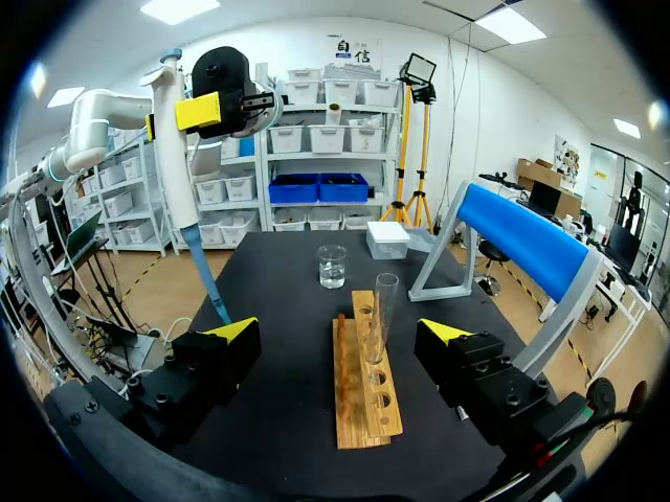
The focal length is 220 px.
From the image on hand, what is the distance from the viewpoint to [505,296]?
59.93 inches

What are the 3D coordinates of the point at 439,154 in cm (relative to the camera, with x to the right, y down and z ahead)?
(115.7, -105.8, 222.9)

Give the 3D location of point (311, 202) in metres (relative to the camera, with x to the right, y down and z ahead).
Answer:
(-0.235, -0.359, 1.816)

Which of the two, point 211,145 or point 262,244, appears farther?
point 262,244

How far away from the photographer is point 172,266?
183.3 centimetres

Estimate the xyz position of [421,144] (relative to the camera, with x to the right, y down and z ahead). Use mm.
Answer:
(906, -1113, 2152)

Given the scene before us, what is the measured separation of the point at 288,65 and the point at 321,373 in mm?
2552

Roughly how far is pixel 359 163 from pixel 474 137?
61.28 inches

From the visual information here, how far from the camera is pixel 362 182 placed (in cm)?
201.2

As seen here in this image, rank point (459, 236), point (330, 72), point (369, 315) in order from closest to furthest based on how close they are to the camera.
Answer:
point (369, 315) → point (330, 72) → point (459, 236)

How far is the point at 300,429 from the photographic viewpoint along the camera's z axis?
0.715 ft

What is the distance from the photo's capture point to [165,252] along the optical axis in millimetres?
2053

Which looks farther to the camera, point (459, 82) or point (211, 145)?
point (459, 82)

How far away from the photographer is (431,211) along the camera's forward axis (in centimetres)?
255.6

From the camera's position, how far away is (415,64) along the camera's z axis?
116.2 centimetres

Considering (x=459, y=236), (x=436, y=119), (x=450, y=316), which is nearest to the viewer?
(x=450, y=316)

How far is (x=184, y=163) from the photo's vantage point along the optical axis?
0.124 m

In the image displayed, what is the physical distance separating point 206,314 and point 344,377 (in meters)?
0.324

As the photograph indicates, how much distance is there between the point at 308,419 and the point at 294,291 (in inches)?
11.77

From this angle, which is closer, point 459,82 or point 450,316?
point 450,316

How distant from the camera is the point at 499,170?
2.349 meters

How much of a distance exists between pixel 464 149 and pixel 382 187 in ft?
3.938

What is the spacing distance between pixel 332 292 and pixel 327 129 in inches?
56.71
